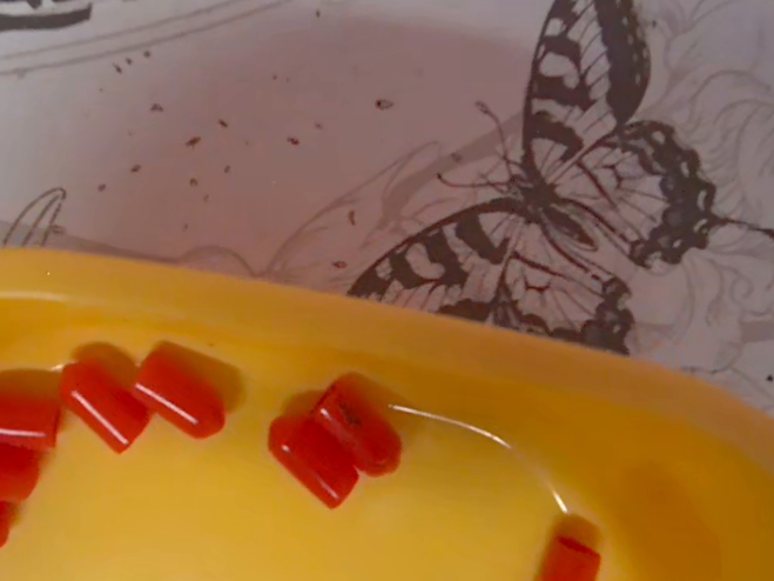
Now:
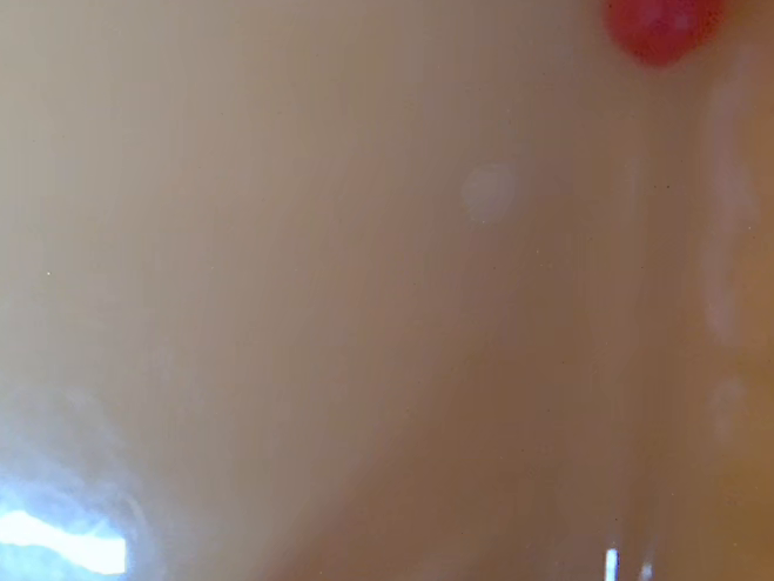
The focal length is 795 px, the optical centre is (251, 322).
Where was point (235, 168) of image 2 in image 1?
out of view
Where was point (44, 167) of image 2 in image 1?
out of view
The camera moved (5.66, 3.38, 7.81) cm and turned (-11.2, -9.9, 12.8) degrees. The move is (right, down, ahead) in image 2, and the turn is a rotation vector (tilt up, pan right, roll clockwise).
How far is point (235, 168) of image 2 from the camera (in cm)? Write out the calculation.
Match in image 1: out of view, so can't triangulate
Estimated depth ≈ 8.2 cm
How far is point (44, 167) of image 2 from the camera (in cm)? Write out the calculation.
Match in image 1: out of view, so can't triangulate
Estimated depth ≈ 8.4 cm
